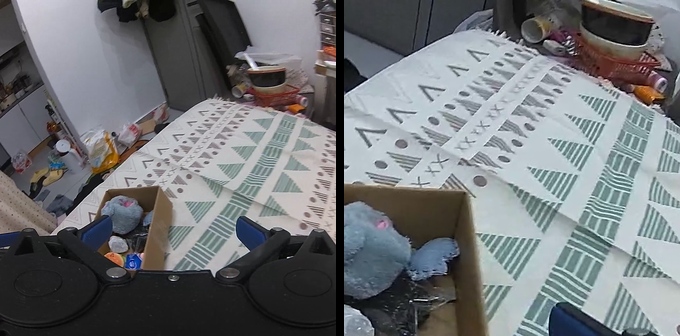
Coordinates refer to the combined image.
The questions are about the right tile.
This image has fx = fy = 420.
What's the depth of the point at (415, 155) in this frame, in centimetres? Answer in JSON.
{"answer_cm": 57.5}
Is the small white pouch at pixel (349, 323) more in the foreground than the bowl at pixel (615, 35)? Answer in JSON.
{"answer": true}
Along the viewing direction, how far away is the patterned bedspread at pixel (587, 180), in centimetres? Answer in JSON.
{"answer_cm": 63.9}
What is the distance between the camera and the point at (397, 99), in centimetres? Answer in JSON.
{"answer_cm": 66.4}
